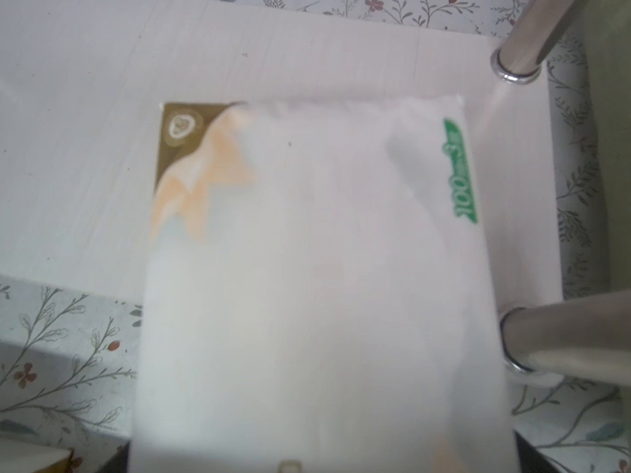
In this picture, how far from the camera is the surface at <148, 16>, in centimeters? 21.6 centimeters
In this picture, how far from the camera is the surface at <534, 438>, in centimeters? 17.9 centimeters
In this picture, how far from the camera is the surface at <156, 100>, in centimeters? 19.3 centimeters
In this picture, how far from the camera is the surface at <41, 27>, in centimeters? 21.7 centimeters
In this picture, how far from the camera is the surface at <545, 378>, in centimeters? 13.1 centimeters
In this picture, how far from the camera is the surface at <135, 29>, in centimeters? 21.3 centimeters
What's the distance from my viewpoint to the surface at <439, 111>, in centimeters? 8.0 centimeters
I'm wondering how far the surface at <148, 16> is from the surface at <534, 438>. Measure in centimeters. 36.7 centimeters
